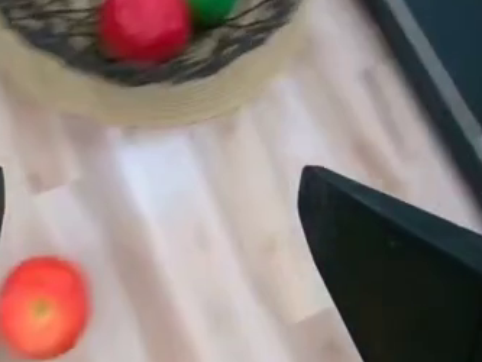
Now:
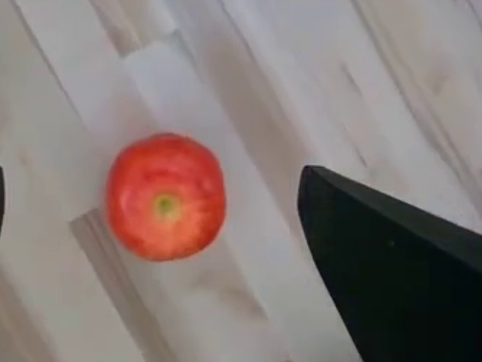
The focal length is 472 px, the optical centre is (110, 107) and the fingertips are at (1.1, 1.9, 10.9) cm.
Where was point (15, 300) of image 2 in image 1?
out of view
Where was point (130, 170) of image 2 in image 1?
[23, 277]
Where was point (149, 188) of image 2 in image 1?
[33, 294]
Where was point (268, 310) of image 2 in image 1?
out of view
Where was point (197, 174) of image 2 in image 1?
[71, 290]
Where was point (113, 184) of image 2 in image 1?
[7, 287]
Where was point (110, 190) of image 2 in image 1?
[4, 291]
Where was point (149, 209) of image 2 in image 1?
[29, 310]
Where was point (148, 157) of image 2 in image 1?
[37, 269]
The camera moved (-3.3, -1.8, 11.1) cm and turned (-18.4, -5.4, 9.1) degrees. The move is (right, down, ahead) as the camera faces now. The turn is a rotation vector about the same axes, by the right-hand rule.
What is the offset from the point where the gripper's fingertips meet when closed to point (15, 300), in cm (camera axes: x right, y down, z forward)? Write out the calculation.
Same point in image 1: out of view, so can't triangulate
Depth ≈ 32.3 cm
Right of the camera = (x − centre x) × depth / focal length = (15 − 110) × 32.3 / 472 = -6.5 cm
Down from the camera = (y − centre y) × depth / focal length = (300 − 107) × 32.3 / 472 = 13.2 cm
From the fingertips = (right, down, depth) − fingertips = (-6.5, 13.2, 32.3) − (1.1, 1.9, 10.9) = (-7.6, 11.3, 21.4) cm
If I closed now, would that point be between the fingertips? no
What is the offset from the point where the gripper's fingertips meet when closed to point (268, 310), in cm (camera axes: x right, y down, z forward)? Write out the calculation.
Same point in image 1: out of view, so can't triangulate
Depth ≈ 32.1 cm
Right of the camera = (x − centre x) × depth / focal length = (268 − 110) × 32.1 / 472 = 10.7 cm
Down from the camera = (y − centre y) × depth / focal length = (310 − 107) × 32.1 / 472 = 13.8 cm
From the fingertips = (right, down, depth) − fingertips = (10.7, 13.8, 32.1) − (1.1, 1.9, 10.9) = (9.6, 11.9, 21.2) cm
If I closed now, would that point be between the fingertips? no
